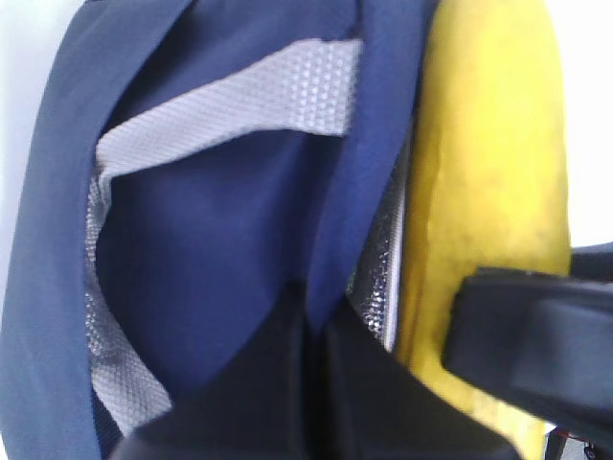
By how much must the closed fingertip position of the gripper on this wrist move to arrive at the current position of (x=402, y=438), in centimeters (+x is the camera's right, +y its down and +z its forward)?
(0.9, -0.5, -6.4)

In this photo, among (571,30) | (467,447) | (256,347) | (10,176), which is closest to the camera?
(467,447)

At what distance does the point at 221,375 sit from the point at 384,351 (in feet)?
0.10

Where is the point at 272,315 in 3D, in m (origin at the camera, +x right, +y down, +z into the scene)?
(-0.007, 0.021, 0.098)

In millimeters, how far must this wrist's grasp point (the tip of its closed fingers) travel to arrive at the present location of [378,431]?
63

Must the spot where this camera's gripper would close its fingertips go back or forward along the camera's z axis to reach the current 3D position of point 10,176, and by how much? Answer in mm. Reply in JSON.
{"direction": "forward", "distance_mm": 154}

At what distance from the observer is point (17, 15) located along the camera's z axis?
0.879ft

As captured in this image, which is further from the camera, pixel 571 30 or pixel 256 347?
pixel 571 30

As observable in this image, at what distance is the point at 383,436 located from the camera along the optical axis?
0.187 feet

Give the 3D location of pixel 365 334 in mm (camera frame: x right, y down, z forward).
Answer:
(11, 23, 91)

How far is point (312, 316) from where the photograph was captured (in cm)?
10.0

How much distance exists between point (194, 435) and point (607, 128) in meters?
0.57

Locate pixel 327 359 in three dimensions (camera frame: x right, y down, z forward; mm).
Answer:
(4, 27, 87)

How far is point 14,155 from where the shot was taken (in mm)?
274

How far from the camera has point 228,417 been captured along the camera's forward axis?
6.1cm

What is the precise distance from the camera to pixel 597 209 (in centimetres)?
51.5

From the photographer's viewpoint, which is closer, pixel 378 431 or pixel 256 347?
pixel 378 431

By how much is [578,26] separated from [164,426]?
544 mm

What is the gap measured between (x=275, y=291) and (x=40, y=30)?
239 mm

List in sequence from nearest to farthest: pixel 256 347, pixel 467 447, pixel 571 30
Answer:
1. pixel 467 447
2. pixel 256 347
3. pixel 571 30

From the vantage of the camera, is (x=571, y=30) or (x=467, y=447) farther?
(x=571, y=30)

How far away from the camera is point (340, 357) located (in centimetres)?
8.2

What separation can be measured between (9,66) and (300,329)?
265 millimetres

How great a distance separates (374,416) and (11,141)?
284mm

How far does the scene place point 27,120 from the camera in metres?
0.27

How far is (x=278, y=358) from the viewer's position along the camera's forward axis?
8.0cm
